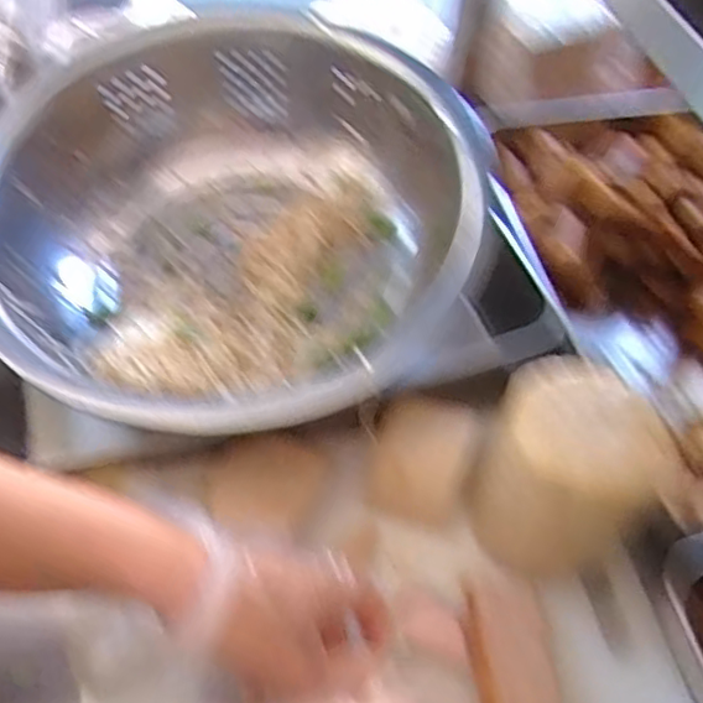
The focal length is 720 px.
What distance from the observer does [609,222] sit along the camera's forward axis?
23.86 inches

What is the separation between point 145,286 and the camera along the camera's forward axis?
59.5 centimetres

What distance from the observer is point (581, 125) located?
0.689 meters

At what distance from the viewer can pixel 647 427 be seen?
43.4cm

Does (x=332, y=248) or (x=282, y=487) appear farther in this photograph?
(x=332, y=248)

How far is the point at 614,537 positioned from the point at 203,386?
280 millimetres

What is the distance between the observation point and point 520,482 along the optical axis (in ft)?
1.377

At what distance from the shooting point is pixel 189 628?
0.339 m

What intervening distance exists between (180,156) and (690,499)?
497 millimetres

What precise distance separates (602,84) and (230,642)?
2.063 feet

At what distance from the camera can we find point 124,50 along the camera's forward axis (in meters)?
0.581

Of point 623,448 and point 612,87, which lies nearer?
point 623,448

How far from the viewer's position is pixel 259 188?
2.127 feet

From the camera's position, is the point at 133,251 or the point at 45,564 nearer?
the point at 45,564

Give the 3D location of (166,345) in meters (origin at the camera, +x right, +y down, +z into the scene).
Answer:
(-0.124, -0.004, 0.483)

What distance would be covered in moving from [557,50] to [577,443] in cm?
46.1

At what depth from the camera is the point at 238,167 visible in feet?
2.129

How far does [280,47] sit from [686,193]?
1.168ft

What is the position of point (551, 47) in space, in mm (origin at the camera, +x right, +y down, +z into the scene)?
(195, -296, 703)

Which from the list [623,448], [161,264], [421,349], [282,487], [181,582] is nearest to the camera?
[181,582]

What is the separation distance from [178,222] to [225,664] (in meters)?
0.394

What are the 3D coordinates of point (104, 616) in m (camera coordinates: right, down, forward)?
(-0.125, 0.135, 0.365)

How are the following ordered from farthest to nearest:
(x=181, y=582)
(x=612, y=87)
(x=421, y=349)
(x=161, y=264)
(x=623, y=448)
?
(x=612, y=87) > (x=161, y=264) > (x=421, y=349) > (x=623, y=448) > (x=181, y=582)
